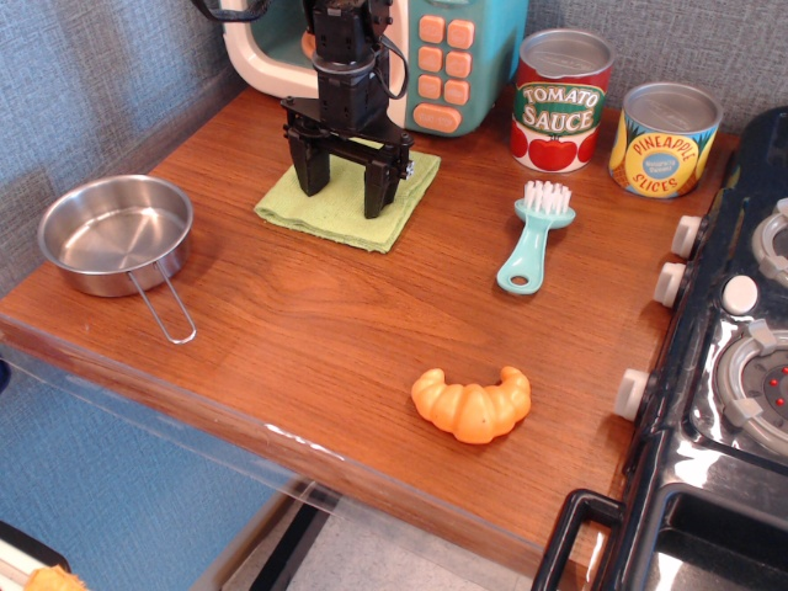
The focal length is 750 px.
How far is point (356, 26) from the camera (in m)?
0.44
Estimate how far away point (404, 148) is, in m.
0.48
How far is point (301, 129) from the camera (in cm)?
51.4
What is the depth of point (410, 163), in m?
0.49
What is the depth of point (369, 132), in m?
0.48
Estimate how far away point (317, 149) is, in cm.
52.8
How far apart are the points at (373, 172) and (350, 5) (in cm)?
10.6
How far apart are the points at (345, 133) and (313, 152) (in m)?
0.04
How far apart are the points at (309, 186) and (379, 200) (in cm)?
6.1
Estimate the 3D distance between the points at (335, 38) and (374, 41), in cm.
2.4
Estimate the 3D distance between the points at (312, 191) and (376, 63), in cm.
11.0
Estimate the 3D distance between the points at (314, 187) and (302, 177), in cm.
1.2
